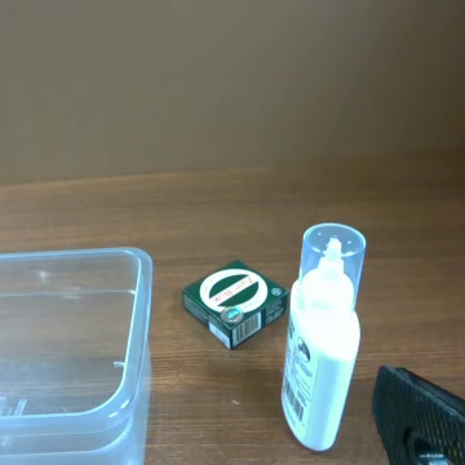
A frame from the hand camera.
| the green box width (real) | 67 millimeters. |
| far object the bottle vs the container @ <34, 315> | The container. |
